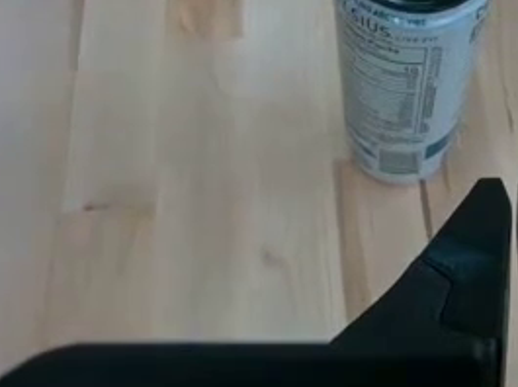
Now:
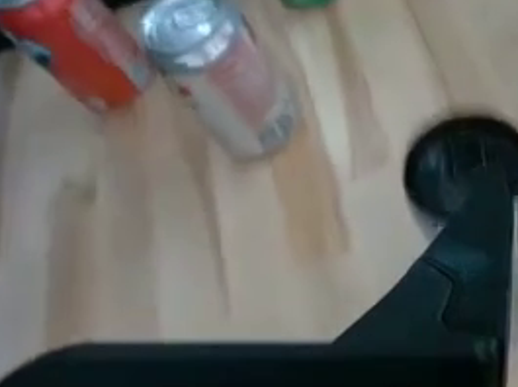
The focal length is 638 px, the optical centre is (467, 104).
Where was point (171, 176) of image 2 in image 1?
out of view
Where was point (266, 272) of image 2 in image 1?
[132, 37]
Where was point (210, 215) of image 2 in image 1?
out of view
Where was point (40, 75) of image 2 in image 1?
out of view
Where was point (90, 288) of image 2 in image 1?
out of view
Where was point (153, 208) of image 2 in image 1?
out of view
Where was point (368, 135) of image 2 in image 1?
out of view
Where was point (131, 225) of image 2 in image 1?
out of view
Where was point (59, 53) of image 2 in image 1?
out of view
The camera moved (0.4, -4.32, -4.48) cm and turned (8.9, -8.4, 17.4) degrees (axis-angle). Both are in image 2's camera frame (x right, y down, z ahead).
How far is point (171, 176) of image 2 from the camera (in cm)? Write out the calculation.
Match in image 1: out of view, so can't triangulate
Depth by eye ≈ 47.8 cm
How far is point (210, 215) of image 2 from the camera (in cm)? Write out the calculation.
Match in image 1: out of view, so can't triangulate
Depth by eye ≈ 45.2 cm
